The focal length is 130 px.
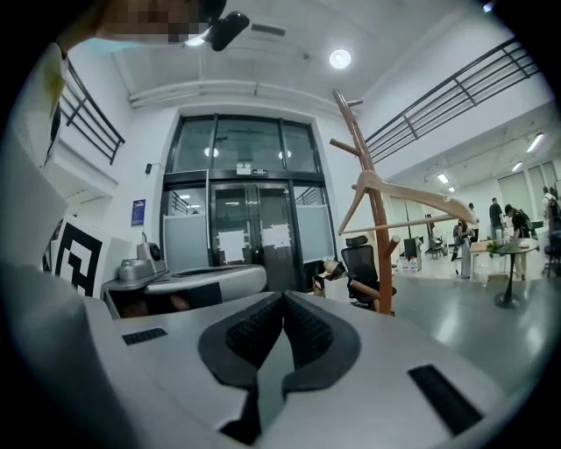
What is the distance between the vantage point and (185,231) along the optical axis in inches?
87.29

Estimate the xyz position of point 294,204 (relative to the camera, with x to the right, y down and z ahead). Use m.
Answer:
(0.260, -0.463, 2.922)

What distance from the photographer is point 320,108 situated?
10.411 feet

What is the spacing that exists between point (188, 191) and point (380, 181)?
3.04 metres

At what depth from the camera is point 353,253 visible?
1.93 m

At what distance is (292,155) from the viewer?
3.31 m

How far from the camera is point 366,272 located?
176.6 cm

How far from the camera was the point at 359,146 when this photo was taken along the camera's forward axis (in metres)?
0.32

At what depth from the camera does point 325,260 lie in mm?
2797

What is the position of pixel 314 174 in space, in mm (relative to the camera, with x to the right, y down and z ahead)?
(788, -1314, 3207)

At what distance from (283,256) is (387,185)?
2611mm

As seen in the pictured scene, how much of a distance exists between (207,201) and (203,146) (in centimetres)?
146.9

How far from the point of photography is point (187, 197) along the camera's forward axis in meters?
2.31

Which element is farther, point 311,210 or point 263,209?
point 311,210

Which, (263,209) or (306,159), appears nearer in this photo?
(263,209)

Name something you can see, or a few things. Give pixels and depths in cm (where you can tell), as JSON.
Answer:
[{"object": "stand", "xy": [384, 260], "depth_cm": 29.1}, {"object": "hanger", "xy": [412, 197]}]

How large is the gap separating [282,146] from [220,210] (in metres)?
2.27

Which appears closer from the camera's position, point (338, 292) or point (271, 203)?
point (338, 292)
